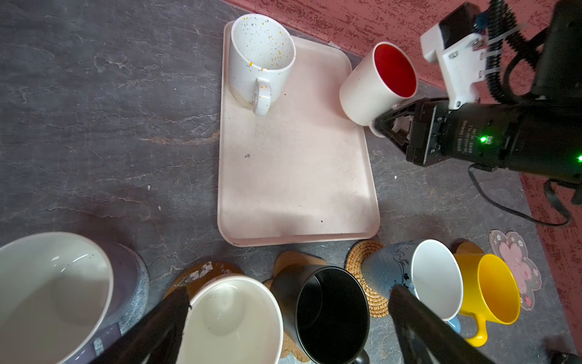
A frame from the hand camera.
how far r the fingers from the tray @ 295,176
about 25.3 centimeters
